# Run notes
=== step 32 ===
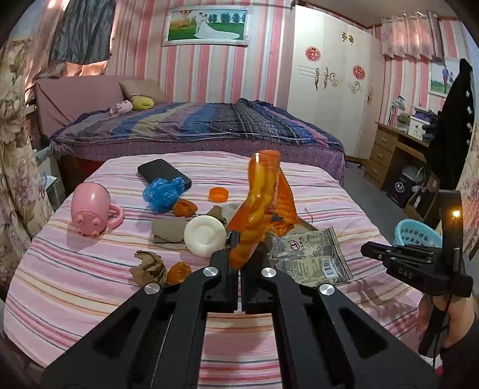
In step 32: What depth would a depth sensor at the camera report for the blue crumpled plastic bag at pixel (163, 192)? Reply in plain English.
Somewhere near 1.0 ft.
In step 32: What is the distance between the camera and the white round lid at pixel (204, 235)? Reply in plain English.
0.8 ft from the camera.
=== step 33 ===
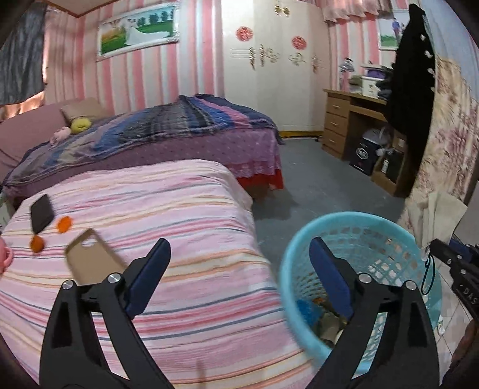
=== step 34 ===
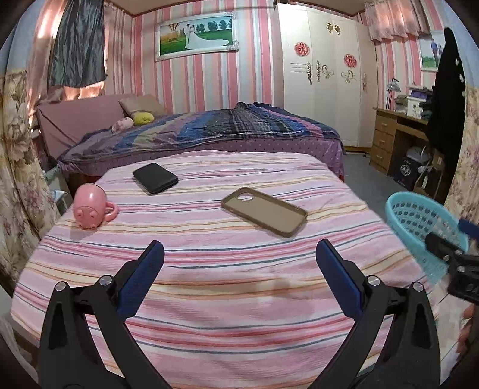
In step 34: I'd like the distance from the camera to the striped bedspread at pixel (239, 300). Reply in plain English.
That's 0.6 ft.
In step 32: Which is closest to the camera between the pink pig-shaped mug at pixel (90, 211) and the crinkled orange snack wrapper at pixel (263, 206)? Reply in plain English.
The crinkled orange snack wrapper is nearer the lens.
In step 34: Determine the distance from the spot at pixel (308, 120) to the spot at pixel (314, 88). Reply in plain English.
Roughly 4.1 ft.
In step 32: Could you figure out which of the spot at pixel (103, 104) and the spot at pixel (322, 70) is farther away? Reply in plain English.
The spot at pixel (322, 70), by depth.
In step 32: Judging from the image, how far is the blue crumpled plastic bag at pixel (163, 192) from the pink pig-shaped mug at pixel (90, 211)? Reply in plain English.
About 0.4 ft apart.
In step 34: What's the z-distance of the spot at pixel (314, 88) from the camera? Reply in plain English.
I'd say 6.5 ft.
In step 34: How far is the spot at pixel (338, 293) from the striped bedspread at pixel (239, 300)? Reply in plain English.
I'd say 0.4 ft.
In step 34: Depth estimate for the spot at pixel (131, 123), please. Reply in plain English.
Looks like 5.3 ft.
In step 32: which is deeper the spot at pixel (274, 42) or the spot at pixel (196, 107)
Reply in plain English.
The spot at pixel (274, 42) sits farther back.
